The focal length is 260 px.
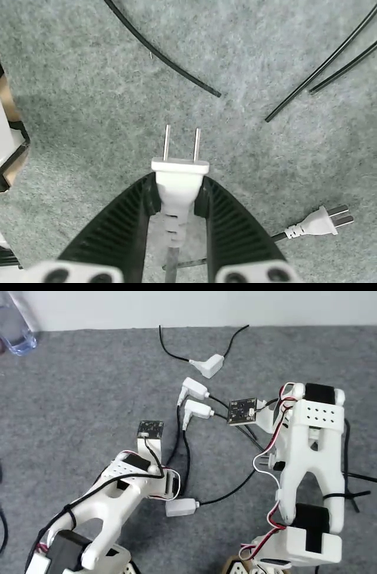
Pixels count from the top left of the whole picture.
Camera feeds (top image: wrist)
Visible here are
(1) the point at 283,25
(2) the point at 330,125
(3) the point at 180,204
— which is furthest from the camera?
(2) the point at 330,125

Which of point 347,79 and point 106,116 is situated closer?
point 347,79

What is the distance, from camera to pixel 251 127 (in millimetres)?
192

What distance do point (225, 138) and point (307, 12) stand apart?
0.095m

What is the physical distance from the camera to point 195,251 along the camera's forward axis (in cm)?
25.2

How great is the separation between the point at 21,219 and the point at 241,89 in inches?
9.54

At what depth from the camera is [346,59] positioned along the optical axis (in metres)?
0.166

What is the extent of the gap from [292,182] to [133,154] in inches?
5.02

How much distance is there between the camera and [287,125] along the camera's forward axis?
189mm

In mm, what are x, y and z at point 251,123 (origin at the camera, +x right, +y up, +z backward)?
(42, 13, -191)

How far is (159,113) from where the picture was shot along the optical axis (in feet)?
0.642

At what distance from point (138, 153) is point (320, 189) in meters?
0.146

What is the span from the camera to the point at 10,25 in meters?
0.179

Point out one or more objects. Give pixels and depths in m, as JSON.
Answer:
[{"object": "white two-prong plug", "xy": [180, 166], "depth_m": 0.122}]

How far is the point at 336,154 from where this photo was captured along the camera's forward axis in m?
0.194

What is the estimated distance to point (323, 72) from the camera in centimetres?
17.1

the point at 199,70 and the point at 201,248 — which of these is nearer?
the point at 199,70

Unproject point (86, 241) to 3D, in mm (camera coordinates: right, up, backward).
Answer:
(-34, -32, -85)
